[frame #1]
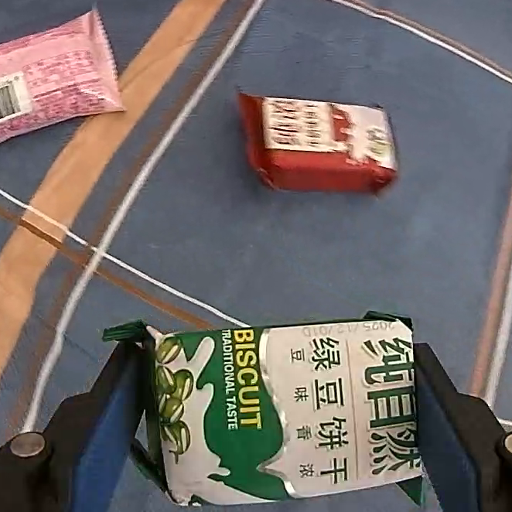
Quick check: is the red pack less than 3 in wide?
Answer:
Yes.
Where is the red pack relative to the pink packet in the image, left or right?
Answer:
right
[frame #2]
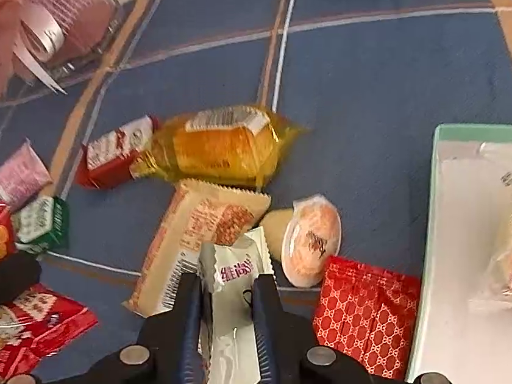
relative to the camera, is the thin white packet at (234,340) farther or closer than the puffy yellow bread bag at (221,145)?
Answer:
closer
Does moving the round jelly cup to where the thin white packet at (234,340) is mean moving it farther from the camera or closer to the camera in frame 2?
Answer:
closer
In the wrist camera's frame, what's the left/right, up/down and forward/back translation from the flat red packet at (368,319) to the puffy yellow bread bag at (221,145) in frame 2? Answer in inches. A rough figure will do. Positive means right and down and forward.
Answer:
(-3, -4, 2)
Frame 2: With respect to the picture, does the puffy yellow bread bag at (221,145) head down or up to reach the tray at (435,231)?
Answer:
down
